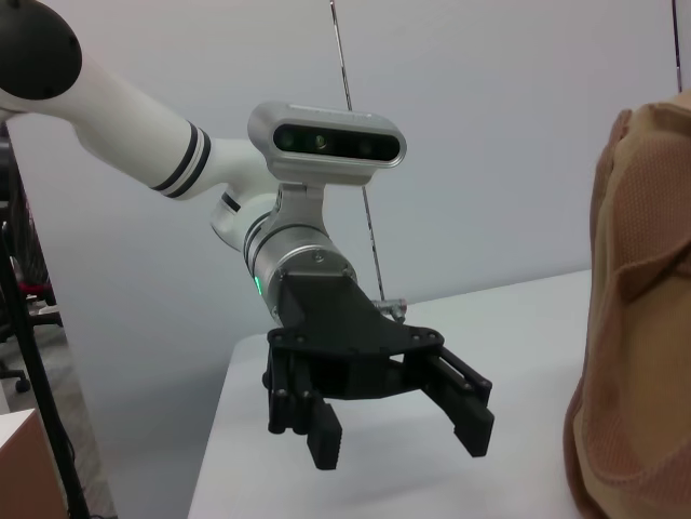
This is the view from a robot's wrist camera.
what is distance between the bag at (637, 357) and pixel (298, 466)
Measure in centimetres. Looks like 25.4 centimetres.
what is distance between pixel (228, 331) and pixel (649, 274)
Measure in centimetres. Looks like 58.8 centimetres.
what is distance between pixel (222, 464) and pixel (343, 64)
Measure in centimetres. Looks like 48.0 centimetres.
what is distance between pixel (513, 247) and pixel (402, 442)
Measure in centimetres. Looks like 42.5 centimetres.
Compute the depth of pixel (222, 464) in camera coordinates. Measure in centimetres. Somewhere near 48.2 centimetres.
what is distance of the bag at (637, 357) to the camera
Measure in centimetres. 29.7 centimetres from the camera.
